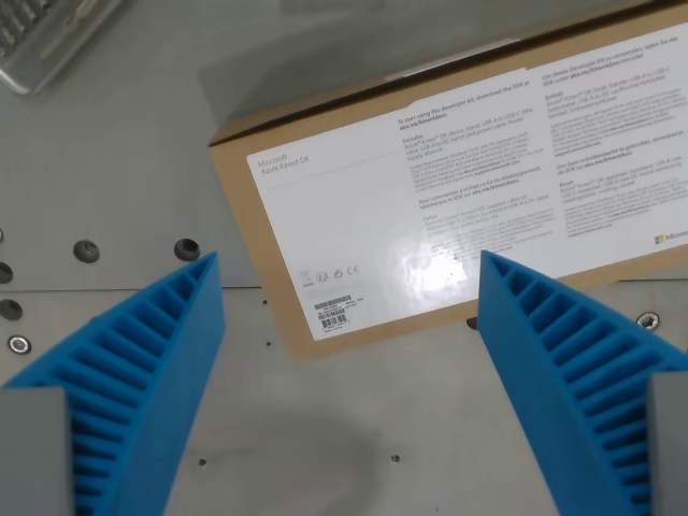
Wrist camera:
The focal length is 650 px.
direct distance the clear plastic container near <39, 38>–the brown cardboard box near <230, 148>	13.0 cm.
